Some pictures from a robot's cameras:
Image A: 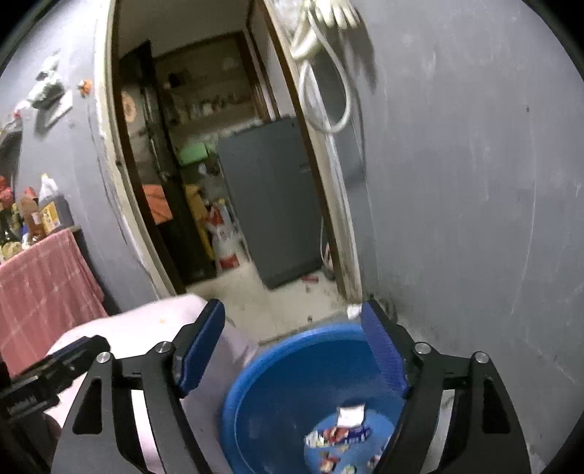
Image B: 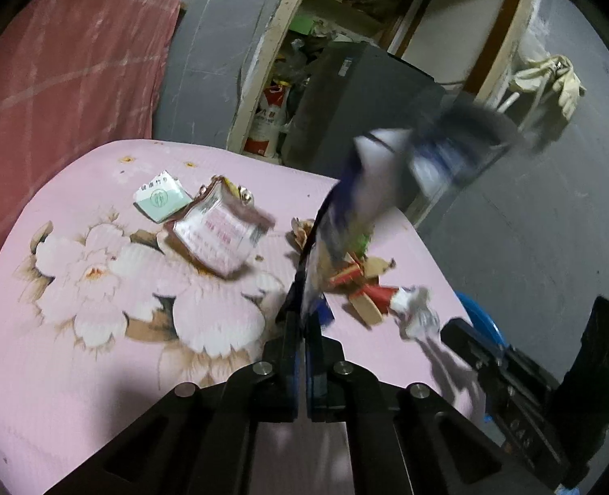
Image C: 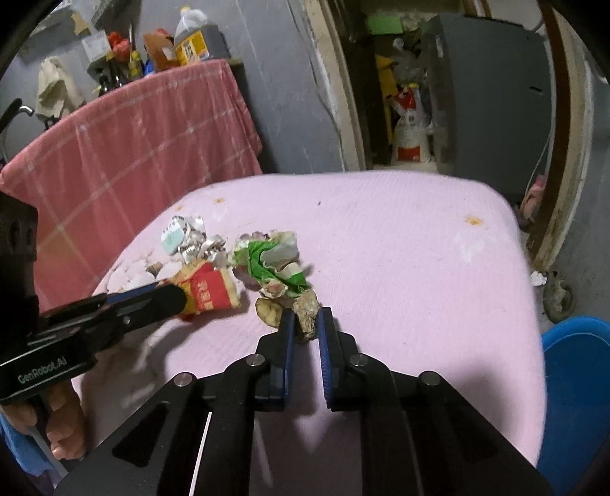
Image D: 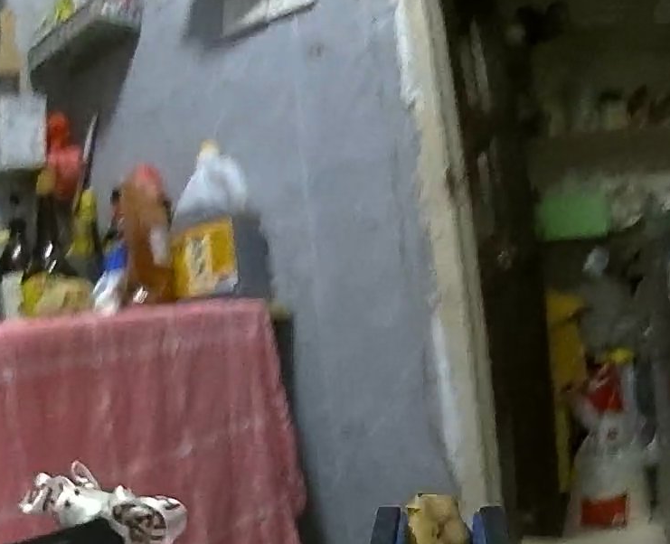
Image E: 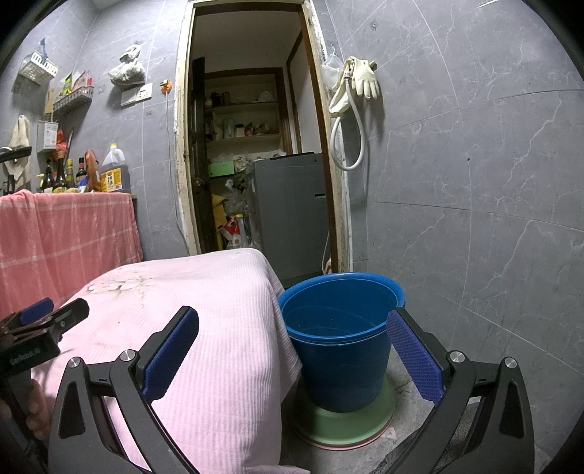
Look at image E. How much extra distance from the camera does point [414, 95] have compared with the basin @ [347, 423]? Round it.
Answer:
18 cm.
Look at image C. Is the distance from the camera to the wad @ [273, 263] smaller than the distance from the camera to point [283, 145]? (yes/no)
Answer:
Yes.
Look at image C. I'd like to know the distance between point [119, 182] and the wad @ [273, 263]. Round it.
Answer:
34 cm.
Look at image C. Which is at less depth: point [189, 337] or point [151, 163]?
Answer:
Point [189, 337].
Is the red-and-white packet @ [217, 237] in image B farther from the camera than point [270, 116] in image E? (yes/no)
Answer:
No.
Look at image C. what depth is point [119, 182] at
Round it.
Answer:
28 cm.
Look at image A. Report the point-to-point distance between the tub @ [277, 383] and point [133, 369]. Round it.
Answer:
32 cm.
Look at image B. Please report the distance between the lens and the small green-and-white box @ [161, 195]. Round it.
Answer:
17 cm.
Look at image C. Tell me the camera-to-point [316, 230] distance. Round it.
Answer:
19 cm.
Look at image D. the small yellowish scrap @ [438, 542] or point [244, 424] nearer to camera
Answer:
The small yellowish scrap @ [438, 542].
